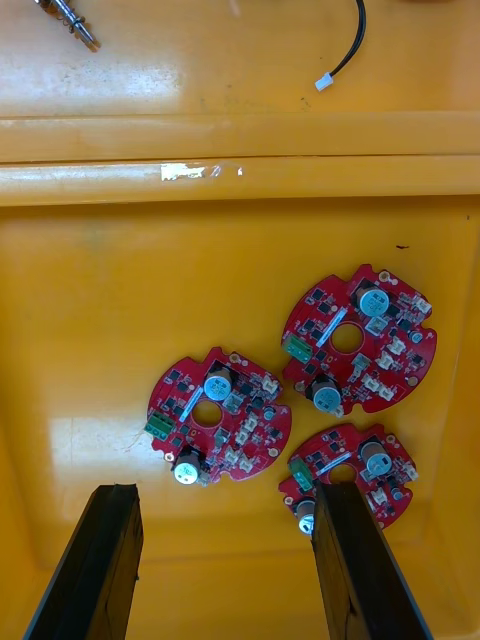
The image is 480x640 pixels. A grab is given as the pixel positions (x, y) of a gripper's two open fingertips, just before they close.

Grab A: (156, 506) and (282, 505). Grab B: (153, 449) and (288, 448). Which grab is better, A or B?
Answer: B

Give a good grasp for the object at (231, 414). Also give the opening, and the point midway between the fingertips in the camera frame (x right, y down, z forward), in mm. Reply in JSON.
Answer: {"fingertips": [[197, 362], [301, 423]], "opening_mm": 82, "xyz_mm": [14, 54, 250]}

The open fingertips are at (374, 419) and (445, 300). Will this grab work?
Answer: Yes

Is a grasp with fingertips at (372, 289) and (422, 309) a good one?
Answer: No

